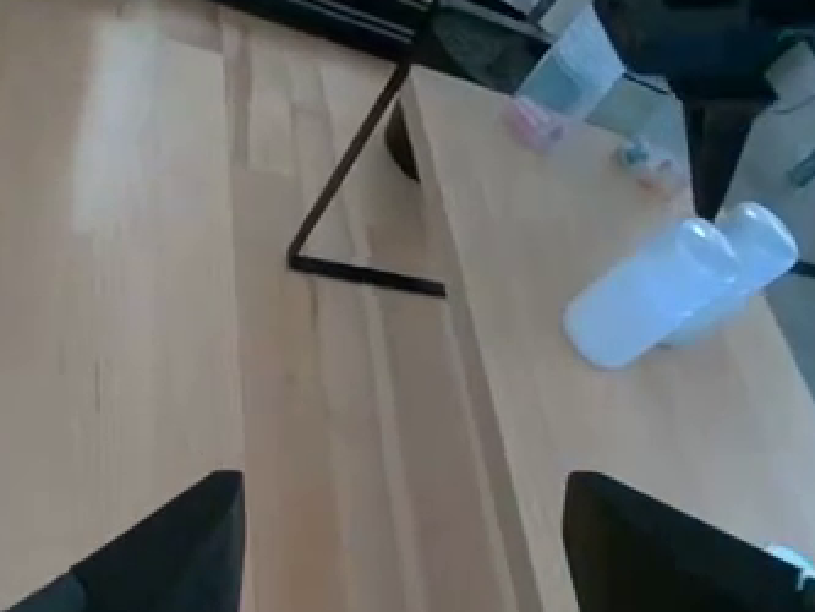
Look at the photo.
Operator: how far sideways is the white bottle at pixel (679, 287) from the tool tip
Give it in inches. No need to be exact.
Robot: 5 inches right
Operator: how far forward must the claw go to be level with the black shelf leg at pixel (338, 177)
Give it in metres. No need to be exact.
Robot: ~0.35 metres
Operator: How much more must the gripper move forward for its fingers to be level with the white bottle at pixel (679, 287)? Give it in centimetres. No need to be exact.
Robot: ~18 centimetres
